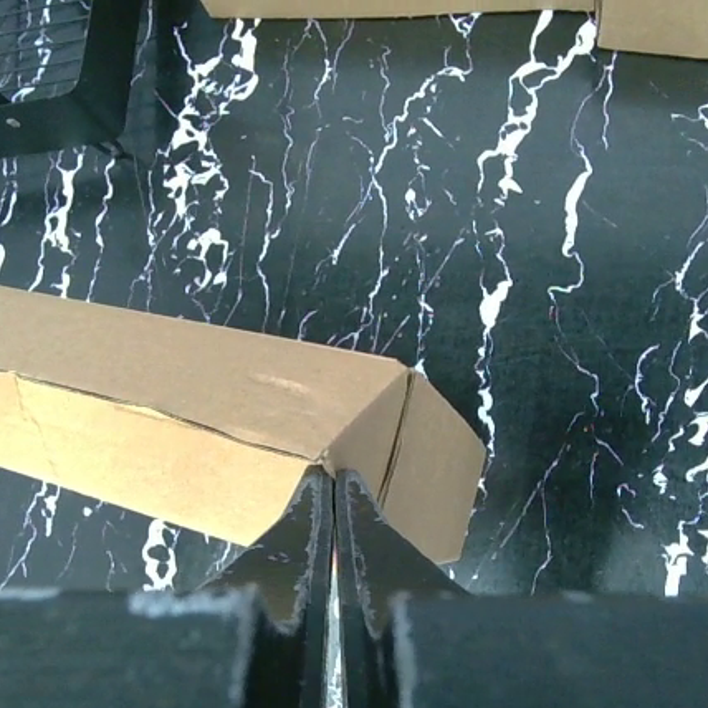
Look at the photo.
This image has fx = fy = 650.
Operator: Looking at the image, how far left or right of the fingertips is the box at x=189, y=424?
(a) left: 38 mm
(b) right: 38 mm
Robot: (a) left: 38 mm
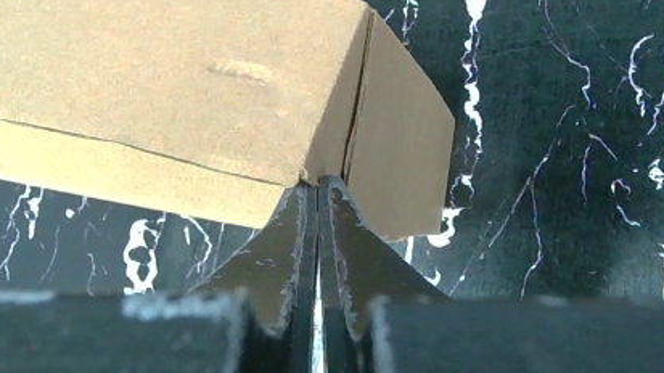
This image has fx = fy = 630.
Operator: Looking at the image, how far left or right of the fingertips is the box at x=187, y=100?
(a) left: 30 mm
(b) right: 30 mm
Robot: (a) left: 30 mm
